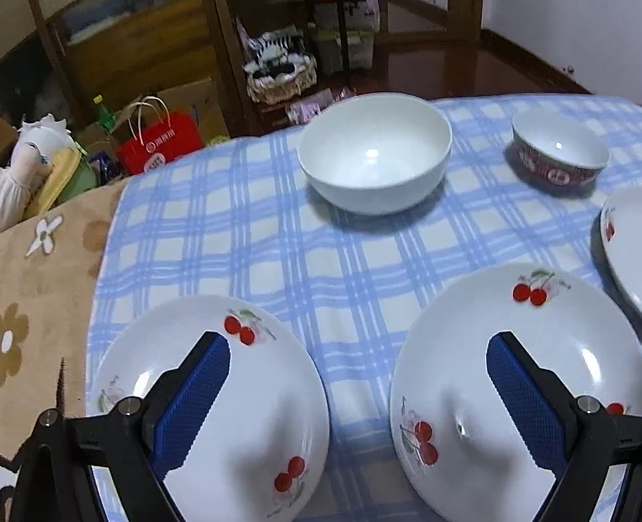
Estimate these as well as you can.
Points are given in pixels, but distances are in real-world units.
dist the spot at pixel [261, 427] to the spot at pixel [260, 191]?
About 23.0 cm, straight-line.
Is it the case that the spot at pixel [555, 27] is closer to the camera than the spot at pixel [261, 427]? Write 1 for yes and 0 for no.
0
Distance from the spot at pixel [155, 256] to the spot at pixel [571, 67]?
I get 185.2 cm.
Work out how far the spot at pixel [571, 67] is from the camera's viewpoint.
The depth is 107.5 cm.
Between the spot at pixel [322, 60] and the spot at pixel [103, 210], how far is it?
I'd say 128.4 cm.
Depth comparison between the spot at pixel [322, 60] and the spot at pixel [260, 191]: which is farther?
The spot at pixel [322, 60], I'd say.
